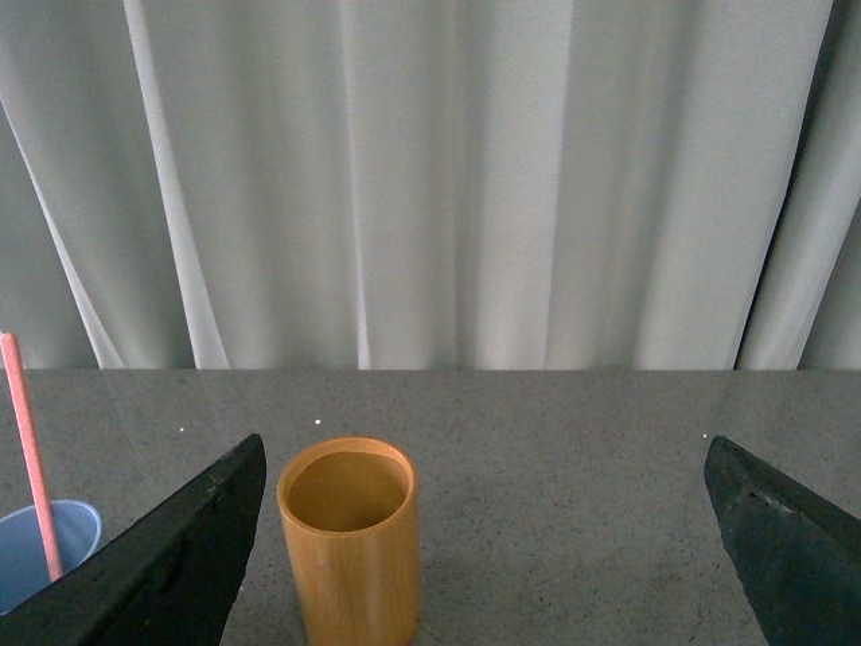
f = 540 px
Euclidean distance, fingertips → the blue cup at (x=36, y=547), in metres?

0.360 metres

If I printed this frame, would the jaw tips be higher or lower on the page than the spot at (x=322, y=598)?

higher

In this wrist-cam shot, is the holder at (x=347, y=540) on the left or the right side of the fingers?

left

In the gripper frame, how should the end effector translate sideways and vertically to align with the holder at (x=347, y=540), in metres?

left: 0.051 metres, down: 0.162 metres

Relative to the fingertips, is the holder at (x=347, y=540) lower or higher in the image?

lower

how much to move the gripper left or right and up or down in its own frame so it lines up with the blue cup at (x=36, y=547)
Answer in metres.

left: 0.254 metres, down: 0.212 metres

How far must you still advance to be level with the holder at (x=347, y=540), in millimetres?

108 millimetres

